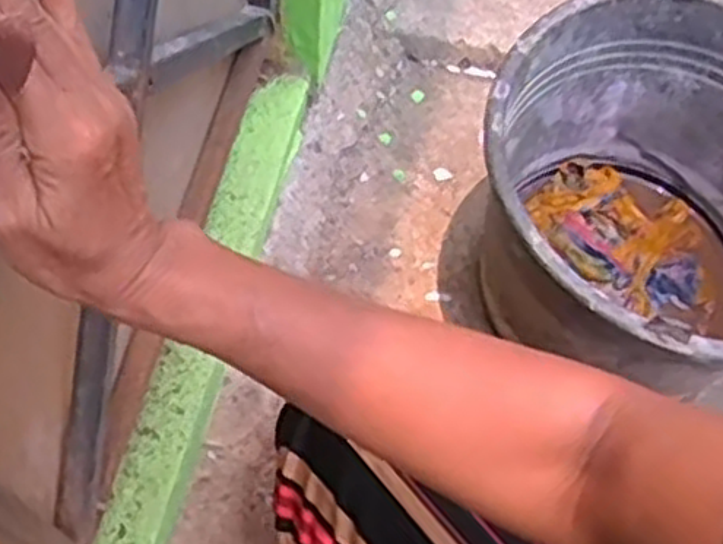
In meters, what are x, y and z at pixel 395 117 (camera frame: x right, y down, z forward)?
(0.035, -0.159, 0.967)

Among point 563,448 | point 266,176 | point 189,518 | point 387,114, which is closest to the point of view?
point 563,448

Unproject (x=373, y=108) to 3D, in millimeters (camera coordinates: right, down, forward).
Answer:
(12, -168, 964)

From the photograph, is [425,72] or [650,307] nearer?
[650,307]

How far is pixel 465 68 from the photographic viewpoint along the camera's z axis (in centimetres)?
100.7

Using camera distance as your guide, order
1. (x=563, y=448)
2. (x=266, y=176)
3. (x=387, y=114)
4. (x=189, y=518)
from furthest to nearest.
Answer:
1. (x=387, y=114)
2. (x=266, y=176)
3. (x=189, y=518)
4. (x=563, y=448)

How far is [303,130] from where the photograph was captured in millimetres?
928

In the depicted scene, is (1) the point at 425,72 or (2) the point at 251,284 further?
(1) the point at 425,72

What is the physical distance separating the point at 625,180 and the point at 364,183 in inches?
9.99

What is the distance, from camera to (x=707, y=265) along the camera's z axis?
89.0 cm

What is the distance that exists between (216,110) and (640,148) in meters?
0.40

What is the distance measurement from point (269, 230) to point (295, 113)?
11.5 centimetres

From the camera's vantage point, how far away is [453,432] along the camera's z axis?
39.3 centimetres

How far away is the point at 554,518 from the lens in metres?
0.39

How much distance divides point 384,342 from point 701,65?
0.52 m

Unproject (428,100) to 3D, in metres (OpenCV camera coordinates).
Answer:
(0.070, -0.180, 0.982)

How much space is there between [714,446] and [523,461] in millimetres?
81

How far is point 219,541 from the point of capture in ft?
2.54

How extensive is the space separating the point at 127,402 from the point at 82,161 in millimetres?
356

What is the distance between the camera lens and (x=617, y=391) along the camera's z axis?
1.257 ft

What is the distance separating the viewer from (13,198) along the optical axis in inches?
13.38

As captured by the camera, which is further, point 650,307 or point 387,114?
point 387,114

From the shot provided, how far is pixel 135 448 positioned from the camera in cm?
73.9
